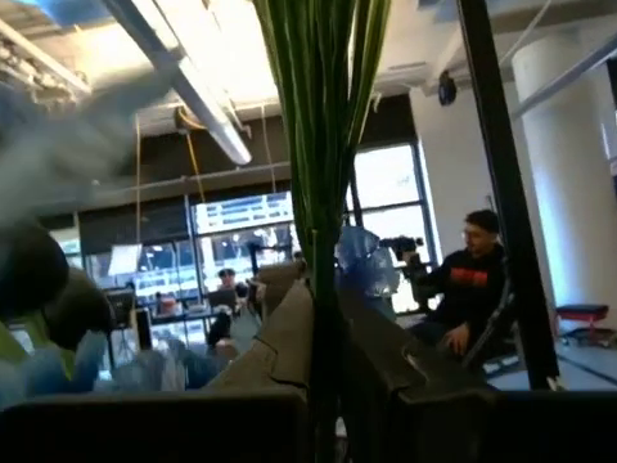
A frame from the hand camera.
<question>How far is the spot at pixel (151, 163) from where the picture was taken? [centimetres] Number only.</question>
<answer>454</answer>
<question>How much more depth does the spot at pixel (136, 212) have than the spot at pixel (366, 337)? [centimetres] Number only.</question>
<answer>442</answer>
<question>Now find how far the spot at pixel (288, 363) is from the spot at pixel (575, 319). [centimetres] Number only.</question>
<answer>460</answer>
<question>State how much farther from the camera the spot at pixel (429, 162) is than the spot at pixel (546, 335). [centimetres] Number only.</question>
<answer>371</answer>
<question>Please give distance of the spot at pixel (546, 335) from the spot at pixel (429, 162). [centimetres] Number only.</question>
<answer>391</answer>
